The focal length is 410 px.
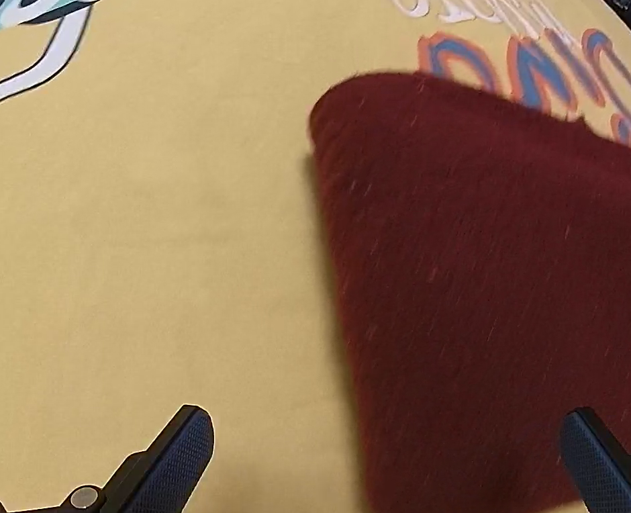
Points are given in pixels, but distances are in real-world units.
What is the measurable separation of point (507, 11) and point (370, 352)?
0.447 metres

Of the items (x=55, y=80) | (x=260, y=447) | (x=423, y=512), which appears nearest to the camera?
(x=423, y=512)

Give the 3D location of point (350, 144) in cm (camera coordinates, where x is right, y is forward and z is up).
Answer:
(1.5, 19.3, 5.4)

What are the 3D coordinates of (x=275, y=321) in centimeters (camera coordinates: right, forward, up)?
(-2.1, 21.1, -3.3)

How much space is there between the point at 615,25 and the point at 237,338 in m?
0.746

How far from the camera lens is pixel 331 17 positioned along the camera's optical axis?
31.9cm

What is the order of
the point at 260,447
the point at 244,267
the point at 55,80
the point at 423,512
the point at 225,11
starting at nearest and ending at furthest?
1. the point at 423,512
2. the point at 260,447
3. the point at 244,267
4. the point at 55,80
5. the point at 225,11

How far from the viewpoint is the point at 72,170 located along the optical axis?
23.0 centimetres

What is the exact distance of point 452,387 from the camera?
0.157 meters

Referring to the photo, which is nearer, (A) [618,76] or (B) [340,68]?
(B) [340,68]

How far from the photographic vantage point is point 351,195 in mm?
188

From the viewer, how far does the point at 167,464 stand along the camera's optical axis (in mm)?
87

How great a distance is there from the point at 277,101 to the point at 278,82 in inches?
0.74

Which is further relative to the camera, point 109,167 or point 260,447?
point 109,167

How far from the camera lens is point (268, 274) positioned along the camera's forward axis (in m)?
0.221

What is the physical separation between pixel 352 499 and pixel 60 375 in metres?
0.165

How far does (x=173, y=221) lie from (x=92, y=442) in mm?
127

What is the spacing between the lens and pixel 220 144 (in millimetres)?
249

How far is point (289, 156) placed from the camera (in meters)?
0.252

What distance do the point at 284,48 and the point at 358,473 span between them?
0.958 feet

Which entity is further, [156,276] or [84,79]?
[84,79]

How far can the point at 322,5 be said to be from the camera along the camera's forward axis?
0.325m

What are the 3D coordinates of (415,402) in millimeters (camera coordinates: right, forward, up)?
(40, 158, -59)
